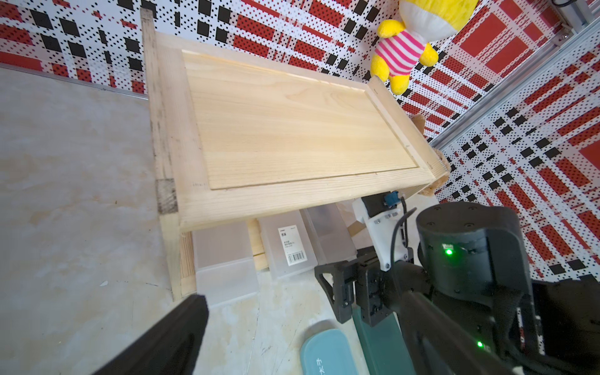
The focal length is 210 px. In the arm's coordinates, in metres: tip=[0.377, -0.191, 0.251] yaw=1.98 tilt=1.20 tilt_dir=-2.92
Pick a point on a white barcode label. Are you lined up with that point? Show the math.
White barcode label: pixel (288, 232)
Spot straight below the gripper: (222, 346)
Offset right in the picture: about 0.062 m
Offset up in the picture: about 0.136 m
Picture right, in the arm's axes = (cos(yaw), sin(yaw)) = (cos(1.98), sin(1.98)) = (-0.398, 0.917)
Picture up, in the arm's axes = (-sin(yaw), cos(yaw)) = (-0.917, -0.398)
Move = offset right * picture right + offset up * picture up = 0.062 * (-0.398, 0.917) + 0.136 * (-0.917, -0.398) = (-0.149, 0.003) m
Goal = tip + move = (0.377, -0.191) + (-0.149, 0.003) = (0.228, -0.188) m
Distance to move = sqrt((-0.149)^2 + 0.003^2) = 0.149 m
Lined up (within 0.02 m)? 0.149 >= 0.02, so no
